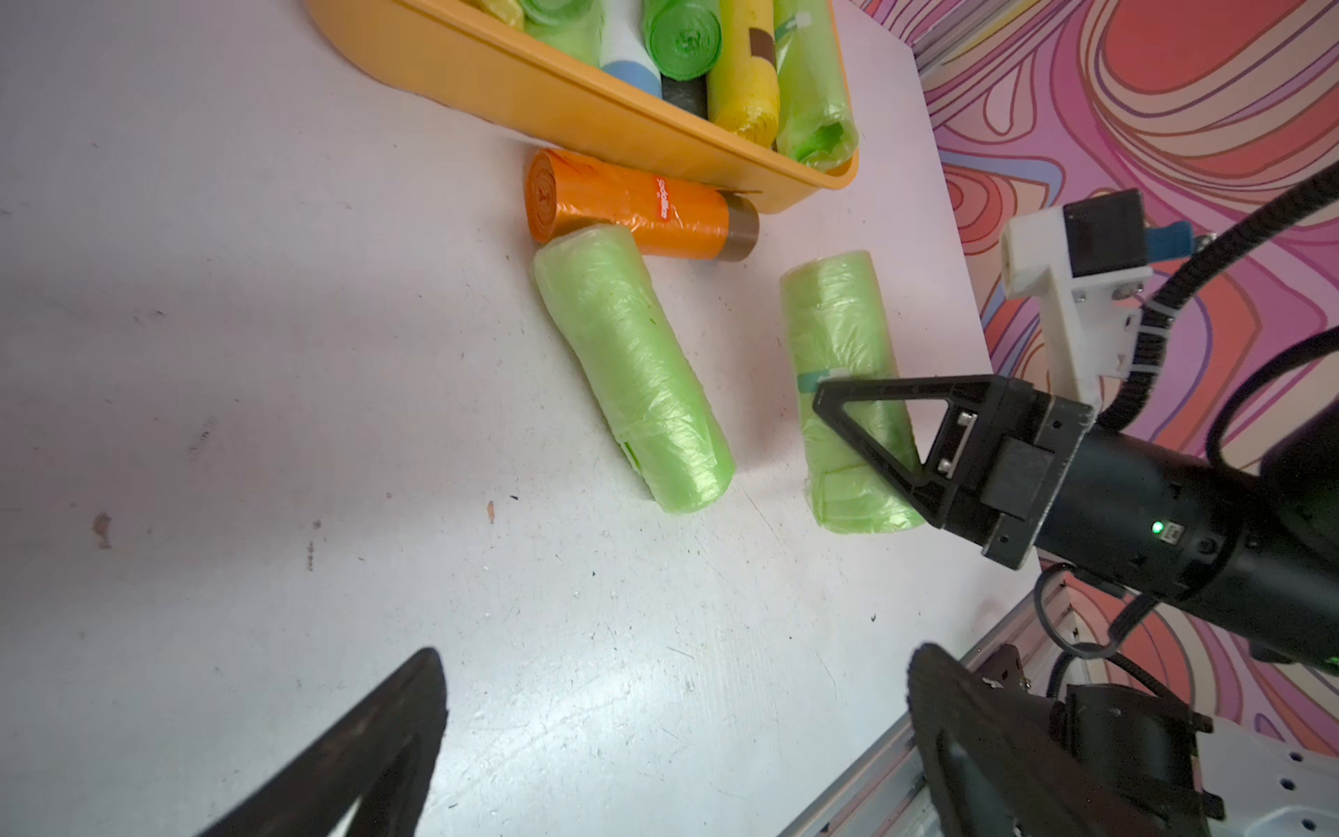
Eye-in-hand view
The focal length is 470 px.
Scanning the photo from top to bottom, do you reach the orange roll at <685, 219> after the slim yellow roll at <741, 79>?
yes
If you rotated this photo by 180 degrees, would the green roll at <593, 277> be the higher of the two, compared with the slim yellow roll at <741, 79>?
yes
